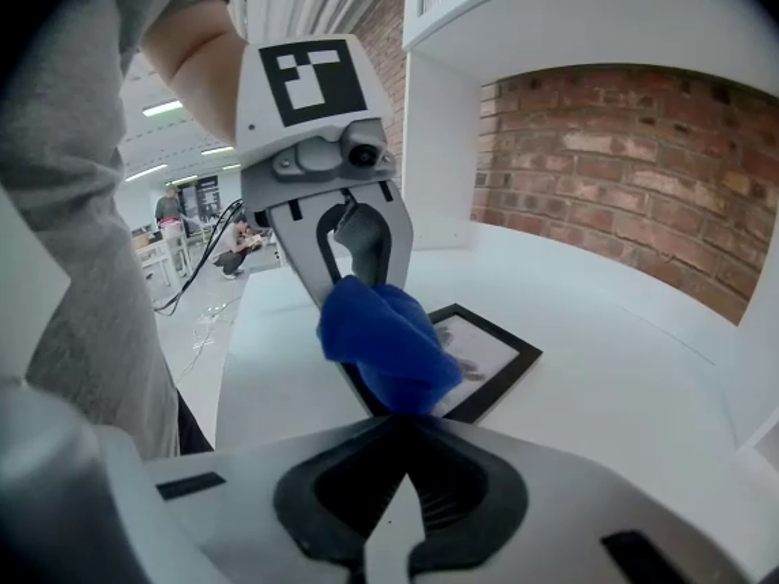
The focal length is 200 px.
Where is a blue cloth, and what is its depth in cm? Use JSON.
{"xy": [379, 330], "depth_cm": 8.8}
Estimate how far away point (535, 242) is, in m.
0.437
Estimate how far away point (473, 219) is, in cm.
67.0
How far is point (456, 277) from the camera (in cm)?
36.6
